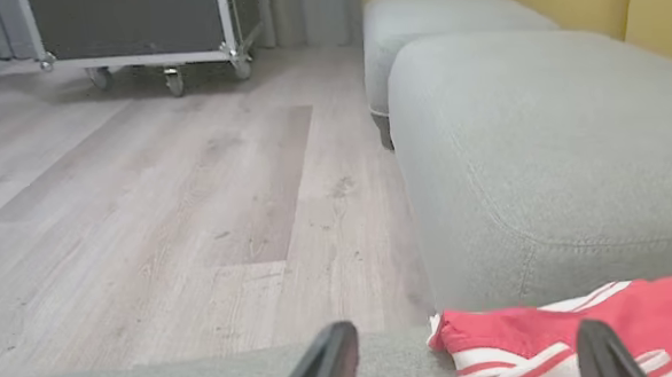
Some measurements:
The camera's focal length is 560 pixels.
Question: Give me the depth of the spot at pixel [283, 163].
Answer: Around 1685 mm.

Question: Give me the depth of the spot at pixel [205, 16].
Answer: Around 2366 mm.

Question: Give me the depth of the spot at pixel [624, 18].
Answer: Around 1417 mm.

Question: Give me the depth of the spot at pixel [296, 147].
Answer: Around 1792 mm.

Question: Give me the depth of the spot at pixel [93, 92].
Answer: Around 2645 mm.

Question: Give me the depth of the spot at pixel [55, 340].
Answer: Around 993 mm.

